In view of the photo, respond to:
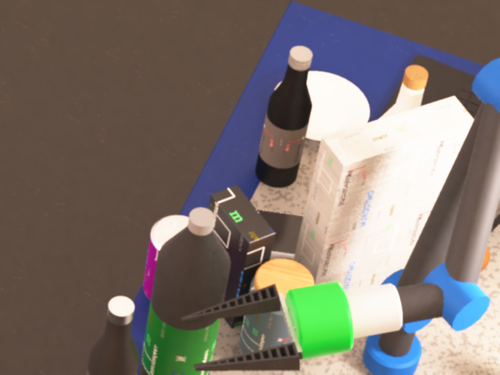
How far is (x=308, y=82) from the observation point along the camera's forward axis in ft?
9.813

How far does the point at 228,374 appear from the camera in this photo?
261.6 cm

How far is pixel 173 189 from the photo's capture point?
3.773 metres

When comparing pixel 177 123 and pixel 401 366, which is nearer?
pixel 401 366

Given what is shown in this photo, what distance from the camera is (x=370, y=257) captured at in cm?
267.7

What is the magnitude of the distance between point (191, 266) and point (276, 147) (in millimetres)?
445

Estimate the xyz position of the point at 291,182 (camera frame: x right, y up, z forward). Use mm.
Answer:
(59, 7, 2859)

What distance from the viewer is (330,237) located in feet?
8.503

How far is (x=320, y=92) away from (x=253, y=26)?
114.1 centimetres

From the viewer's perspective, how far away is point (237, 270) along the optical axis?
102.24 inches

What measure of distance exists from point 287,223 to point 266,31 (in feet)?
4.453

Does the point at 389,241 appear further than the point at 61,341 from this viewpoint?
No

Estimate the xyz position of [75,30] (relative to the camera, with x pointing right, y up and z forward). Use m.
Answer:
(-0.346, 0.310, 4.031)

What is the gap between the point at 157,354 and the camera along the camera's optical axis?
98.67 inches

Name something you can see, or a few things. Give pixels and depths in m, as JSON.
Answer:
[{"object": "bottle", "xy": [286, 123], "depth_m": 2.762}]

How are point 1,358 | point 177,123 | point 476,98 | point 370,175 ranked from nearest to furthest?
point 370,175, point 476,98, point 1,358, point 177,123

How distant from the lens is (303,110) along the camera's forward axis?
275.5 centimetres

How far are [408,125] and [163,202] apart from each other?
1.249 metres
